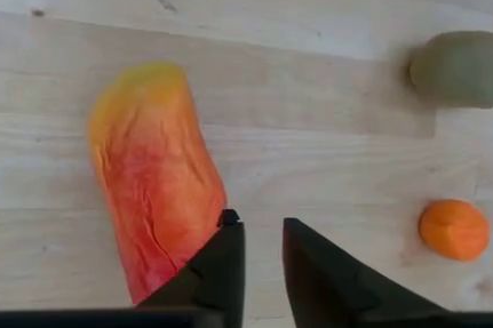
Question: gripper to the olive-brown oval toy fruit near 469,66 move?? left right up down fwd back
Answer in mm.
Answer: 135 right / 36 up / 132 forward

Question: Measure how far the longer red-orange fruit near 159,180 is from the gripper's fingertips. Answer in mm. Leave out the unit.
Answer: 58

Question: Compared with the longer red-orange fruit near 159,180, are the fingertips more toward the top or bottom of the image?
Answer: bottom

